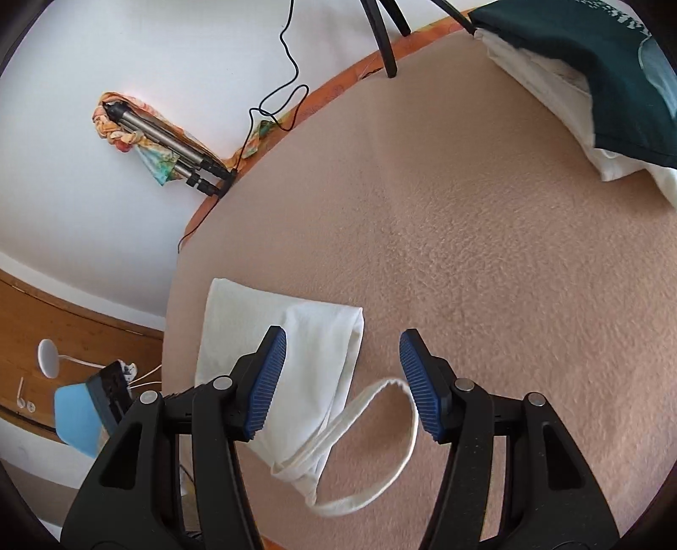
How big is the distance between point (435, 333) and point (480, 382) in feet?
0.108

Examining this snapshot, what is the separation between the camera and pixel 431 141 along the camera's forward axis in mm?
160

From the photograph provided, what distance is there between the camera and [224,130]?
406 mm

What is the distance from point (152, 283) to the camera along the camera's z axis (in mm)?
972

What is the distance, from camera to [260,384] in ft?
0.266

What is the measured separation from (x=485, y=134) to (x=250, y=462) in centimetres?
29.3

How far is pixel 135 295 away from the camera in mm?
1091

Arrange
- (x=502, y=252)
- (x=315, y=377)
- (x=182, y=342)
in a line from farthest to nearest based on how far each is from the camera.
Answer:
1. (x=182, y=342)
2. (x=315, y=377)
3. (x=502, y=252)

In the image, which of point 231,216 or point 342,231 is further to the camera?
point 231,216

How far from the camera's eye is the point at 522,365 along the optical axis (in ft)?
0.271

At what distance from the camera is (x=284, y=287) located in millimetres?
207

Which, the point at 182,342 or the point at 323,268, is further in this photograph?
the point at 182,342

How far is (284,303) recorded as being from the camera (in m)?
0.190

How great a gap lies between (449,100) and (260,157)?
315 millimetres

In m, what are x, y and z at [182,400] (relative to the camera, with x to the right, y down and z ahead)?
(-0.054, 0.046, 0.069)

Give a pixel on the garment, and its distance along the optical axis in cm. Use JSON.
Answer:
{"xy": [313, 359], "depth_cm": 15.4}

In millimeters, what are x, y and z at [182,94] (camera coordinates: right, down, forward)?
(-274, -300, 317)

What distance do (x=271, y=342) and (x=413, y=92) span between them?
23.5 cm
